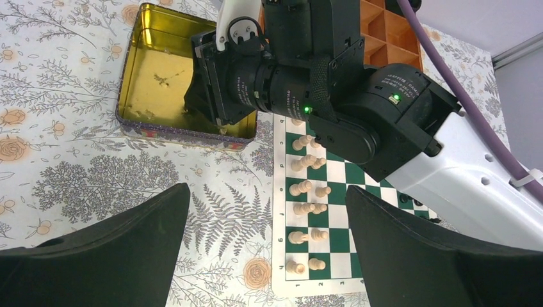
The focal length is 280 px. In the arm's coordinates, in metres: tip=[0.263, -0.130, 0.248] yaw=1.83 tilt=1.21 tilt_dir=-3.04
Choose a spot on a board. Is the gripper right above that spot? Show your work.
Board: pixel (338, 279)
Spot straight below the gripper: (203, 222)
Error right in the picture ~ 0.205 m
Error up in the picture ~ -0.079 m
Picture right, in the arm's axes = (cos(yaw), sin(yaw)) = (cos(1.83), sin(1.83)) = (-0.256, 0.967)
Picture up, in the arm's axes = (-sin(yaw), cos(yaw)) = (-0.967, -0.256)
Move = error right * picture right + error up * picture up = 0.205 * (-0.256, 0.967) + (-0.079) * (-0.967, -0.256) = (0.024, 0.218) m
New position = tip + move = (0.263, -0.130) + (0.024, 0.218) = (0.287, 0.088) m
Length of the move = sqrt(0.024**2 + 0.218**2) = 0.219 m
Lined up (within 0.02 m)? 0.219 >= 0.02, so no
